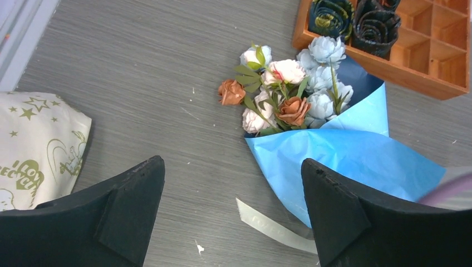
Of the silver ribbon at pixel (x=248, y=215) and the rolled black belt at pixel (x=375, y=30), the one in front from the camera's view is the silver ribbon.
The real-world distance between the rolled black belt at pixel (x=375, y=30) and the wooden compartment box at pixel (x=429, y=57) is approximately 11.7cm.
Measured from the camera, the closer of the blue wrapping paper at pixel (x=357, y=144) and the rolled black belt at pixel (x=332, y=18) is the blue wrapping paper.
